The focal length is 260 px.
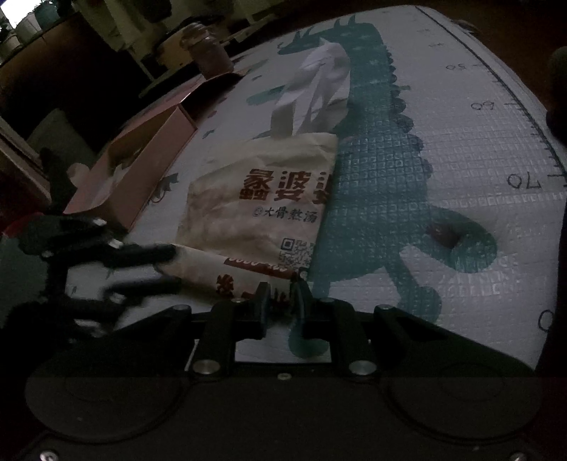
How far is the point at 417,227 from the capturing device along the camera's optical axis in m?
0.157

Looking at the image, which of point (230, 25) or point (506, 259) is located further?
point (230, 25)

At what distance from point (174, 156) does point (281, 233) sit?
0.310 meters

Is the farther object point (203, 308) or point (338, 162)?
point (338, 162)

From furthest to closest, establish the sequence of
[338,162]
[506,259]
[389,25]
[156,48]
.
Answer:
[156,48]
[389,25]
[338,162]
[506,259]

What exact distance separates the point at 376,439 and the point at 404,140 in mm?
224

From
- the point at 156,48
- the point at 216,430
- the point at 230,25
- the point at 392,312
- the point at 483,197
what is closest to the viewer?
the point at 216,430

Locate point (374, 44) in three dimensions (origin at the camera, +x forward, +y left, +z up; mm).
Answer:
(362, -157, 325)

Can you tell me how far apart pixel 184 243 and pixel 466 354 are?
9.16 inches

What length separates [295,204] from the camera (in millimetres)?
198

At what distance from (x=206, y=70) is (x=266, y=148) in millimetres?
559

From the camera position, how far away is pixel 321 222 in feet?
0.641

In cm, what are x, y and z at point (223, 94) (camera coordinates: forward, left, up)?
(50.9, 13.4, 29.2)

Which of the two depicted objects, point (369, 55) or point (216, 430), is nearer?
point (216, 430)

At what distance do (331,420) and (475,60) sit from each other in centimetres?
40.6

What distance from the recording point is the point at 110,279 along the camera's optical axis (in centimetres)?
29.6

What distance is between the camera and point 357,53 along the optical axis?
36.2 centimetres

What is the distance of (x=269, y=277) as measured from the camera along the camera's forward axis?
153mm

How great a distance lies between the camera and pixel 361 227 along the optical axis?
17.7cm

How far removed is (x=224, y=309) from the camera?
0.286 ft

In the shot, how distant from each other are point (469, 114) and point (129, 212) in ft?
1.443

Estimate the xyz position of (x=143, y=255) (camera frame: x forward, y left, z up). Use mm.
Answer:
(166, 100, -19)

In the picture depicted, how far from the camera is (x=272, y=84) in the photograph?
419mm
